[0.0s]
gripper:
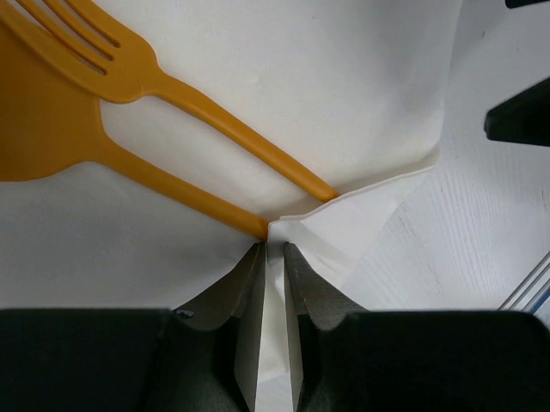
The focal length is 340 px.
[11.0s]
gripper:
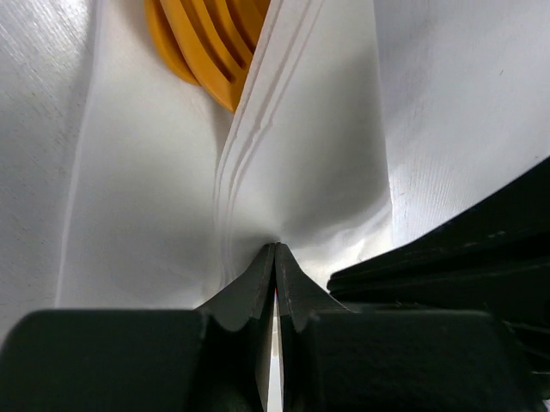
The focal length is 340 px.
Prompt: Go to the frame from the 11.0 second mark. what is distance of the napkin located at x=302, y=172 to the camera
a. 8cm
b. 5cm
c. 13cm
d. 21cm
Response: c.

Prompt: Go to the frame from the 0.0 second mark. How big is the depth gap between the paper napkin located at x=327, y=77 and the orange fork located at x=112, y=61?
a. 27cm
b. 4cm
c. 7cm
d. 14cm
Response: b.

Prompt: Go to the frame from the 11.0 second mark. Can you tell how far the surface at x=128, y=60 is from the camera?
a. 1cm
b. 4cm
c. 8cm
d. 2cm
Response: c.

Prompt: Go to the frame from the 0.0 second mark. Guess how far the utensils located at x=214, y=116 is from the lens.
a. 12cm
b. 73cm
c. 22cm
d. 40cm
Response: a.

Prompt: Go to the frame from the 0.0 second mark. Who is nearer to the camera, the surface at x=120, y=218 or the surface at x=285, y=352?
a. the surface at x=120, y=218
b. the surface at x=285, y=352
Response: a.

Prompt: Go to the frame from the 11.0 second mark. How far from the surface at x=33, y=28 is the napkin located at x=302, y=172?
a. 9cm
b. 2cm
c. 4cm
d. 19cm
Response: a.

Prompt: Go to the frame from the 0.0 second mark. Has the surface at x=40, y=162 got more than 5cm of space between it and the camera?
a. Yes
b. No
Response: a.

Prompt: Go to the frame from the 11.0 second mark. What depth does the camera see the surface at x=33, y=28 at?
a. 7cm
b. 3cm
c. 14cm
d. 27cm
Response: a.

